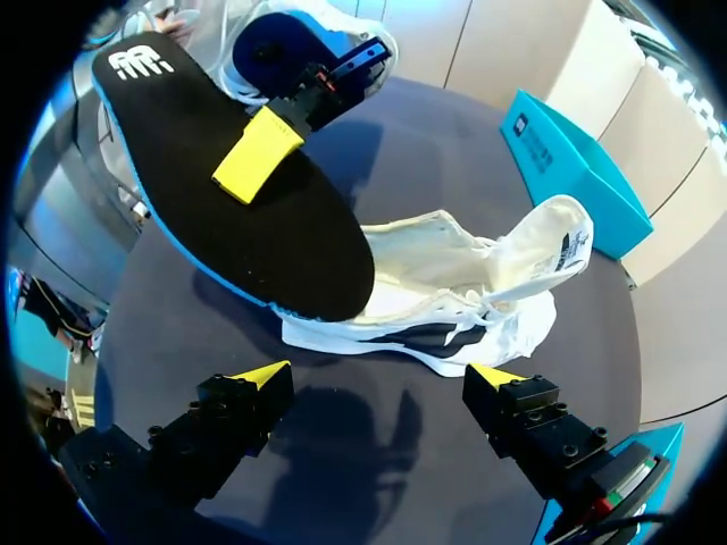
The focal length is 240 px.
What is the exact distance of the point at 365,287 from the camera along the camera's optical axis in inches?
5.71

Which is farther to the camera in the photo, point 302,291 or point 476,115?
point 476,115

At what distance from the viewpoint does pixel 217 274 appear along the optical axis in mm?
73

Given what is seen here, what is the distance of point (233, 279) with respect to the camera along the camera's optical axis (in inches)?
3.07

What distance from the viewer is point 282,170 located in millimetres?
107

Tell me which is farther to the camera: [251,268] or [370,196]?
[370,196]

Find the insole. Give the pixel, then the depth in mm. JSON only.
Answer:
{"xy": [224, 196], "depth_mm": 79}

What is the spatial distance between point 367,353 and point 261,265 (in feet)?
0.499

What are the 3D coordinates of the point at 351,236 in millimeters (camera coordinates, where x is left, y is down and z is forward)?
(16, -26, 141)

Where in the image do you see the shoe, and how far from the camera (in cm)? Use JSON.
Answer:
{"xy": [454, 295], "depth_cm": 12.8}

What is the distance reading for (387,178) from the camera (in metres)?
0.324

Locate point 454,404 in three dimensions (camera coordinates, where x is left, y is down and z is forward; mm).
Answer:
(-75, 123, 204)

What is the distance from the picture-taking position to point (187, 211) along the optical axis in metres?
0.065

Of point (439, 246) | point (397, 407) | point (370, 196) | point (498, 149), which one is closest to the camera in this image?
point (439, 246)

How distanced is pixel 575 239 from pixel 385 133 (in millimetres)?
389

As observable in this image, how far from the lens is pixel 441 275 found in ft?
0.614

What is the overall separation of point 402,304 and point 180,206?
0.589 feet

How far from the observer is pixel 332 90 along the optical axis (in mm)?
113

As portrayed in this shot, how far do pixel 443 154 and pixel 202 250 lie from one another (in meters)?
0.416
